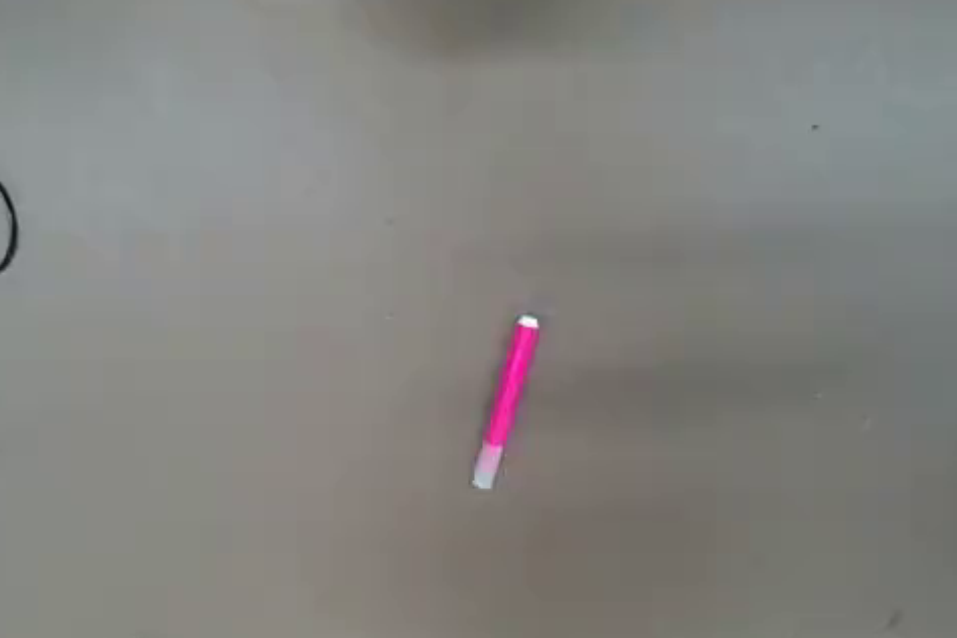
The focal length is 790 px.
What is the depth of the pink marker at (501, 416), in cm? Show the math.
True size ≈ 13.3 cm
Edges: (480, 487), (531, 317)
Size in pixels = √((531 - 480)² + (487 - 317)²) = 177 px
Depth = focal length × true size / size in pixels = 790 × 13.3 / 177 = 59.4 cm
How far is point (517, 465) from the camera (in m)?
0.59
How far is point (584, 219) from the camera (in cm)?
55.0
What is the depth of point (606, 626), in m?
0.63
